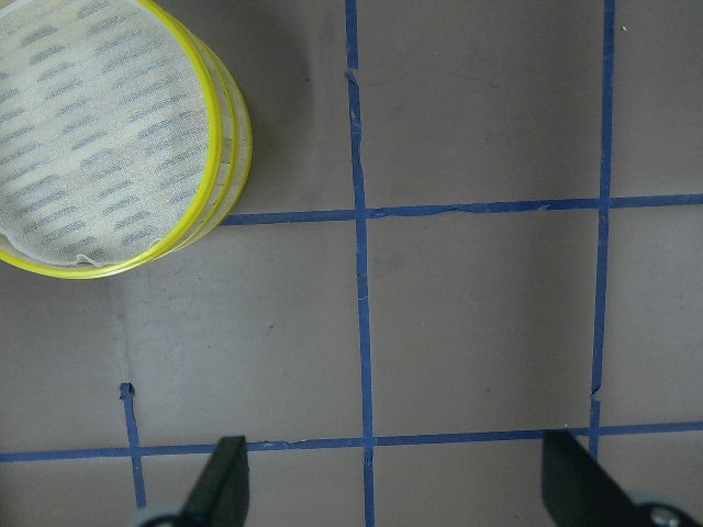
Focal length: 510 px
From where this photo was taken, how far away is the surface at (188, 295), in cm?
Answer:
51.0 cm.
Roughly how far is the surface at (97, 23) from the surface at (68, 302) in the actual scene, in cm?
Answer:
27.1 cm.
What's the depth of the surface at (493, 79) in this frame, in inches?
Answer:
18.7 in.
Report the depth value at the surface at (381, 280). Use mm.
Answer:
507 mm.
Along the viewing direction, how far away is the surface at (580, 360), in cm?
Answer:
52.2 cm.
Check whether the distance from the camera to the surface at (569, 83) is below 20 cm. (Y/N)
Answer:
N.
